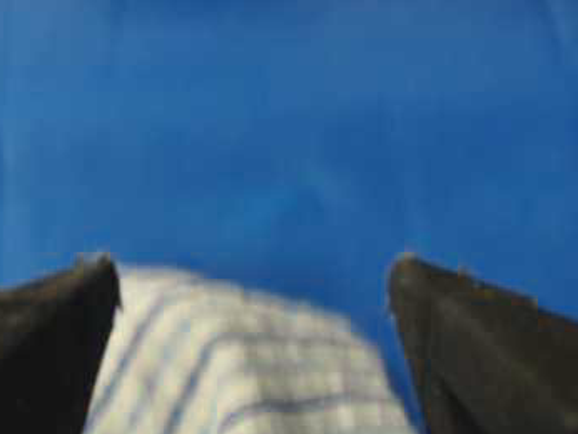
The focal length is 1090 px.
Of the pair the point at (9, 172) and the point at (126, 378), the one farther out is the point at (9, 172).
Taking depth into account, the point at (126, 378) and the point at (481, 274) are 17cm apart.
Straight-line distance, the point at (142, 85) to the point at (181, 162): 5cm.
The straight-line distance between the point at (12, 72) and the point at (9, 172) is 6cm.
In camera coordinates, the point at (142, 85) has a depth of 54cm.
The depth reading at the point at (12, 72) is 54cm.
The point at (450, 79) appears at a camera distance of 55cm.
